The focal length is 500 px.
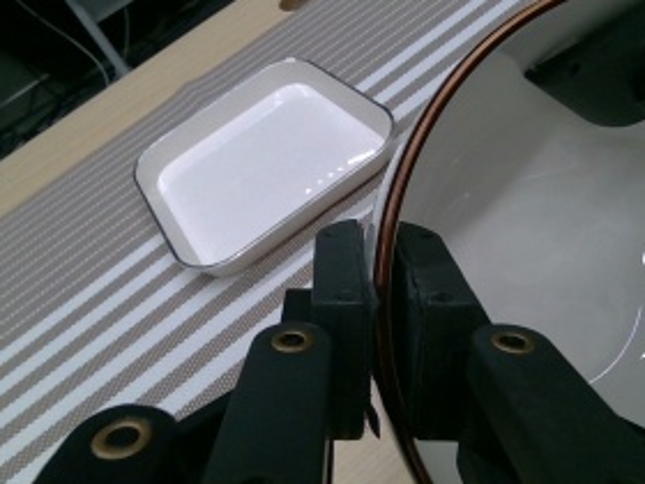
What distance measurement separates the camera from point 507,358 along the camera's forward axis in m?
0.06

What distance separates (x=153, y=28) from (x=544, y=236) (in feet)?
7.70

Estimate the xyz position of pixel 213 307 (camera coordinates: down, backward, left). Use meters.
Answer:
(0.036, -0.276, 0.060)

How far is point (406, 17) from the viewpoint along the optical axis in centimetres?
39.2

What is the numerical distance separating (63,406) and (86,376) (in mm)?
18

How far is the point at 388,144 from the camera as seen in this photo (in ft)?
0.95

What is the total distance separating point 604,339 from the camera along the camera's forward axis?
5.45 inches

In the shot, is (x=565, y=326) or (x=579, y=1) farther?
(x=565, y=326)

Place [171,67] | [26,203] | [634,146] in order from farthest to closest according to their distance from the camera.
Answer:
[171,67] > [26,203] > [634,146]

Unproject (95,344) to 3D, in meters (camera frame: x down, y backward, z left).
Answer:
(0.059, -0.291, 0.131)

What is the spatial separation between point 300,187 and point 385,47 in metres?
0.15

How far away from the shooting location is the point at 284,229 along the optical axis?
10.88 inches

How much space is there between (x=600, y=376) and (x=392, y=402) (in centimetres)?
8.7

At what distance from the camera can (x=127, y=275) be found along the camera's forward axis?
1.041 feet

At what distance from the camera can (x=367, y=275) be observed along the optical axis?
8.4 cm

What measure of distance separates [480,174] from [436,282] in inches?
2.10

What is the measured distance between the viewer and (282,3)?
49.3cm

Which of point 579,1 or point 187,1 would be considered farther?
point 187,1

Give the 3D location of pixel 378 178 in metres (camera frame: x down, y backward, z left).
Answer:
(-0.037, -0.291, -0.033)

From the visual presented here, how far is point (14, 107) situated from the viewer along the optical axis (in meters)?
2.06

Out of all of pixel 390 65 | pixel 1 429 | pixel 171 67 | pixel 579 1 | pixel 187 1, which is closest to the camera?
pixel 579 1

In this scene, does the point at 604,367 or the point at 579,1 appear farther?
the point at 604,367

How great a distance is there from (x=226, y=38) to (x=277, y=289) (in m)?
0.32
